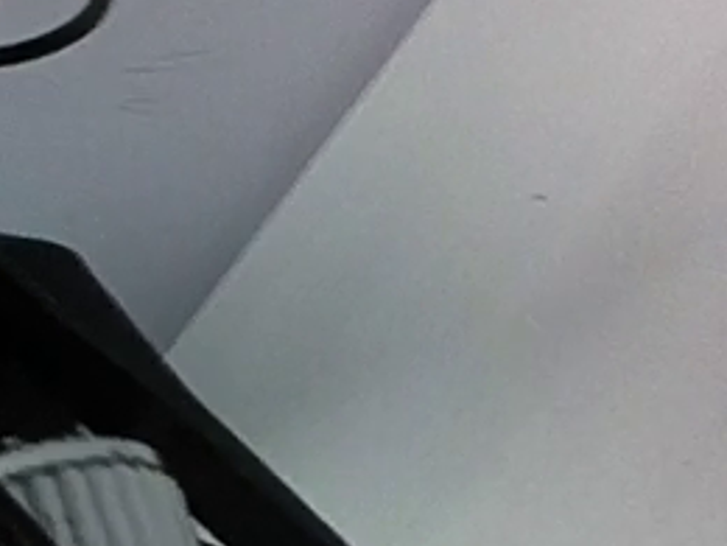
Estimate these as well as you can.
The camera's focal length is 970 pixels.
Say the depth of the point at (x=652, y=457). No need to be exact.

Roughly 32 cm

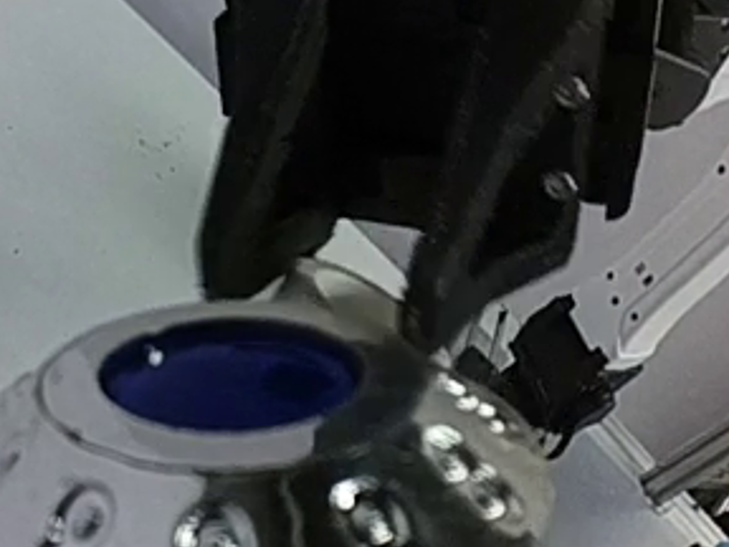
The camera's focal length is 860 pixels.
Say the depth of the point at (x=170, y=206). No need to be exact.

Roughly 62 cm

